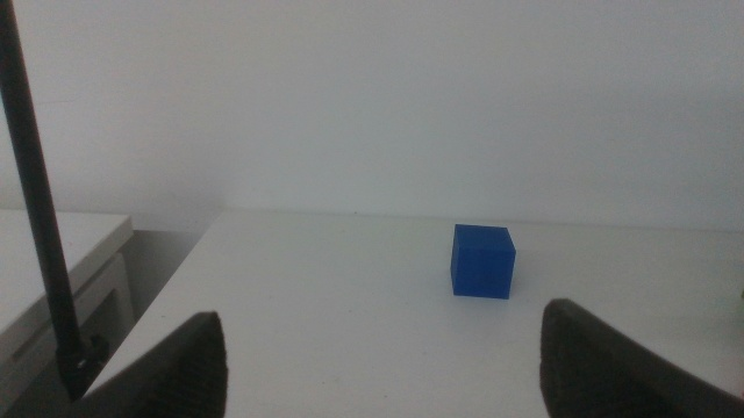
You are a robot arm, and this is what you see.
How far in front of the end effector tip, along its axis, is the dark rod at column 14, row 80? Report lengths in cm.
28.8
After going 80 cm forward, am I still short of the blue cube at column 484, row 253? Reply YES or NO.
NO.
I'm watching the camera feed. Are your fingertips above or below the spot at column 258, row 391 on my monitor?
Above.
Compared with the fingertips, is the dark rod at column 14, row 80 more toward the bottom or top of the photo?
Top.
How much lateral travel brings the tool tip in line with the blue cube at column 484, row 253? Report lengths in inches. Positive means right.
3.9
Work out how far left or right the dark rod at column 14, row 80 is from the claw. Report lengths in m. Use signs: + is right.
-0.261
